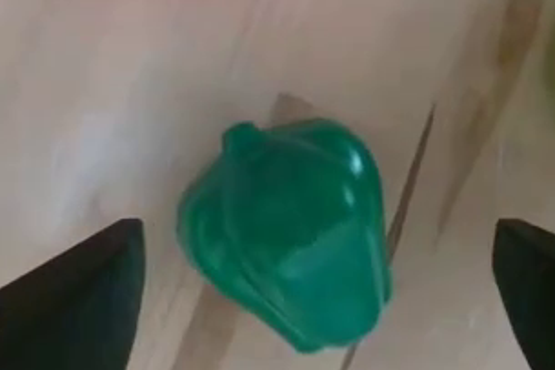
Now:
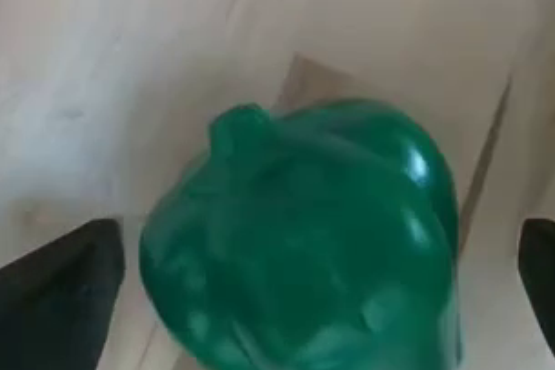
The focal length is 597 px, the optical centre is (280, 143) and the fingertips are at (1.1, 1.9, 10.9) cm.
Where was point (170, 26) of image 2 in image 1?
[192, 71]
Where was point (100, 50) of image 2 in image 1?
[145, 89]
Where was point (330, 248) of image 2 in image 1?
[296, 207]
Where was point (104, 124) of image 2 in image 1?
[149, 140]
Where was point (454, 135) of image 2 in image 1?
[391, 147]
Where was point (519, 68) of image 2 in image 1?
[441, 99]
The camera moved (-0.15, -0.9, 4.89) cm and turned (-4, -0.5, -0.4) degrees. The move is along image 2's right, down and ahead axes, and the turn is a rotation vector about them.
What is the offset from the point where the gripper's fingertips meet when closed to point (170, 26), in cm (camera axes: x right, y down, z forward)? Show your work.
Same point in image 1: (192, 71)
Lens distortion: small
Corrected for the turn = (192, 71) rotated by (4, 0.5, 0.4) degrees = (197, 28)
Shift in x = 197 − 170 = 27 px
Pixels from centre = 197 − 280 = -83 px
Depth = (focal length × move right − pixels from centre × move ahead) ÷ shift = (597 × (-0.15) − (-83) × 4.89) ÷ 27 = (-89.55 − (-405.87)) ÷ 27 = 316.32 ÷ 27 = 11.7 cm
Right of the camera = (x − centre x) × depth ÷ focal length = (170 − 280) × 11.7 ÷ 597 = -2.2 cm
Down from the camera = (y − centre y) × depth ÷ focal length = (26 − 143) × 11.7 ÷ 597 = -2.3 cm
Offset = (right, down, depth) − fingertips = (-2.2, -2.3, 11.7) − (1.1, 1.9, 10.9) = (-3.3, -4.2, 0.8) cm
Between the fingers? no
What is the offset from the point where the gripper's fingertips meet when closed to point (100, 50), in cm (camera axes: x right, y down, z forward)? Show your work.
Same point in image 1: (145, 89)
Lens distortion: small
Corrected for the turn = (145, 89) rotated by (4, 0.5, 0.4) degrees = (150, 46)
Shift in x = 150 − 100 = 50 px
Pixels from centre = 150 − 280 = -130 px
Depth = (focal length × move right − pixels from centre × move ahead) ÷ shift = (597 × (-0.15) − (-130) × 4.89) ÷ 50 = (-89.55 − (-635.7)) ÷ 50 = 546.15 ÷ 50 = 10.9 cm
Right of the camera = (x − centre x) × depth ÷ focal length = (100 − 280) × 10.9 ÷ 597 = -3.3 cm
Down from the camera = (y − centre y) × depth ÷ focal length = (50 − 143) × 10.9 ÷ 597 = -1.7 cm
Offset = (right, down, depth) − fingertips = (-3.3, -1.7, 10.9) − (1.1, 1.9, 10.9) = (-4.4, -3.6, 0.0) cm
Between the fingers? no
